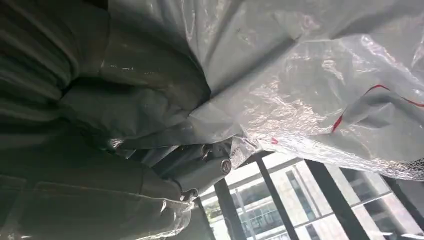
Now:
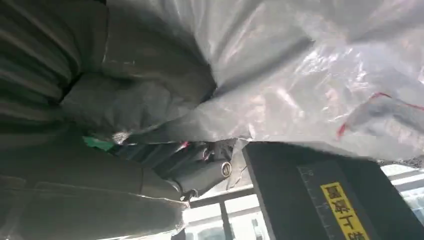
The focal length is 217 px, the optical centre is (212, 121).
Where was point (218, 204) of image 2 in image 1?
[255, 162]
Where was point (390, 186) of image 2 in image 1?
out of view
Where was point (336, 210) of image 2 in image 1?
out of view
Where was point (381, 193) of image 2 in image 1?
out of view
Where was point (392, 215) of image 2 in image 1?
out of view
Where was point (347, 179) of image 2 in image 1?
out of view
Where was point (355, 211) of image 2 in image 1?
out of view
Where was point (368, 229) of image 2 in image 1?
out of view
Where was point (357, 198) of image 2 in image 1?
out of view
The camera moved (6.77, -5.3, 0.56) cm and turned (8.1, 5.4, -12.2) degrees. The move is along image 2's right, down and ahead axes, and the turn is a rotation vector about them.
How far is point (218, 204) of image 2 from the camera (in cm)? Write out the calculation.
Match in image 1: (255, 162)
Lens distortion: small
Corrected for the turn = (255, 162) rotated by (-8.1, -5.4, 12.2) degrees = (222, 200)
Disparity in x = 222 - 218 = 4 px, too small to triangulate
Estimated depth ≈ 300.8 cm
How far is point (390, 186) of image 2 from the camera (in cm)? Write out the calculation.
Match in image 1: out of view, so can't triangulate
Estimated depth ≈ 24.7 cm
